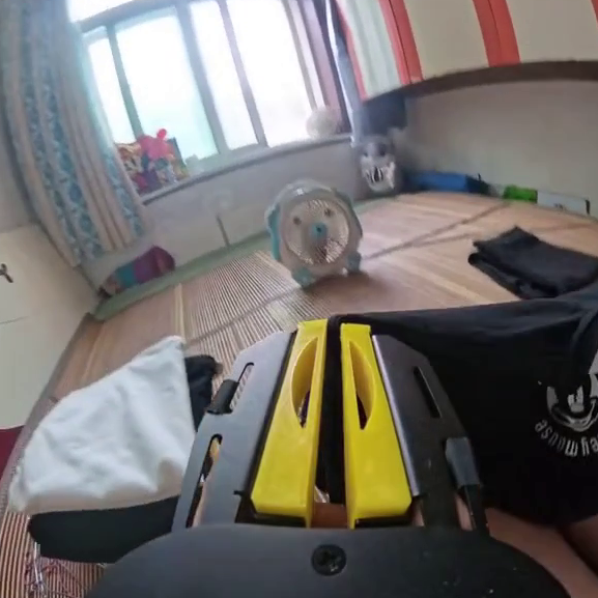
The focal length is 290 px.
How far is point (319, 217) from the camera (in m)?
1.008
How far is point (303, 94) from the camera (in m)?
2.023
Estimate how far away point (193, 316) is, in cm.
113.8
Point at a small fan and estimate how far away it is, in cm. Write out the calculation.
Location: (315, 230)
Opposite edges: (271, 243), (358, 217)
Apparent span = √((358 − 271)² + (243 − 217)²) = 91 px
Physical span ≈ 33.2 cm
Distance = focal length × physical span / apparent span = 290 × 33.2 / 91 = 105.8 cm
